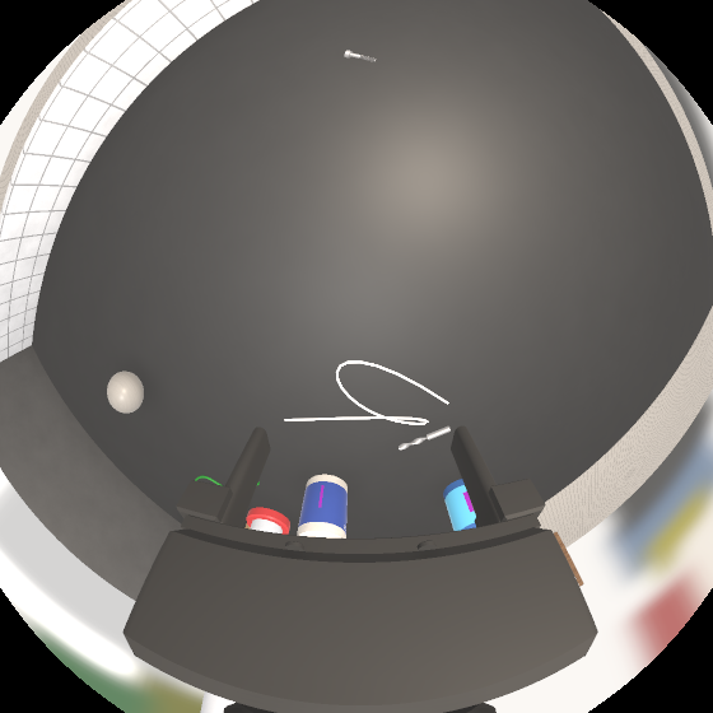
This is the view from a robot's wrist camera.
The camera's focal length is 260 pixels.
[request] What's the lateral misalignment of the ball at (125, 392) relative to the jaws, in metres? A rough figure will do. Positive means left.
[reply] 0.34
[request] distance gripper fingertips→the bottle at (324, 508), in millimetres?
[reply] 279
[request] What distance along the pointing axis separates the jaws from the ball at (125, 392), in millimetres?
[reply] 147
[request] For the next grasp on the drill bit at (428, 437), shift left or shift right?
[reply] right
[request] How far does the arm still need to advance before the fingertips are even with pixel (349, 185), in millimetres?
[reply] 204
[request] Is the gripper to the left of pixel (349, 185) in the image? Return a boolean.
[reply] False
